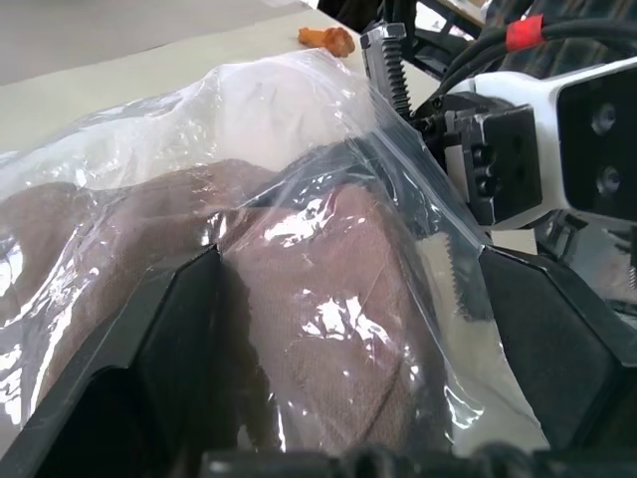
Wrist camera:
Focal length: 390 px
| 3D dist the spot at (610, 71) to the spot at (401, 280) | 9.1 centimeters. |
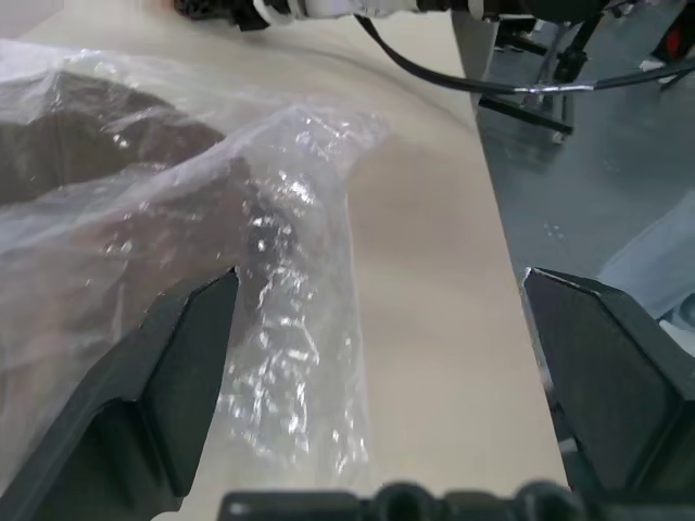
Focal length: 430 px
| 3D dist the spot at (487, 226) to the spot at (635, 479) | 18.9 centimeters. |
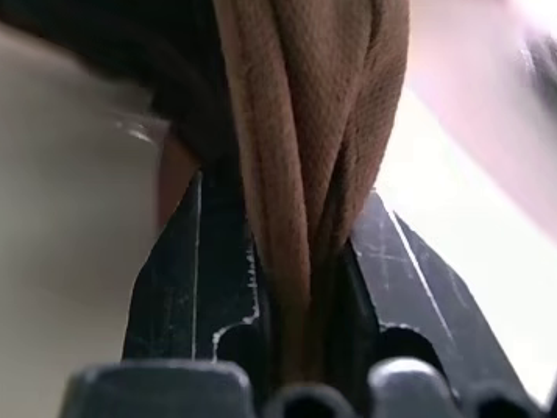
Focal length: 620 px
| 3D dist the spot at (387, 347) to the spot at (384, 13) | 3.7 centimeters. |
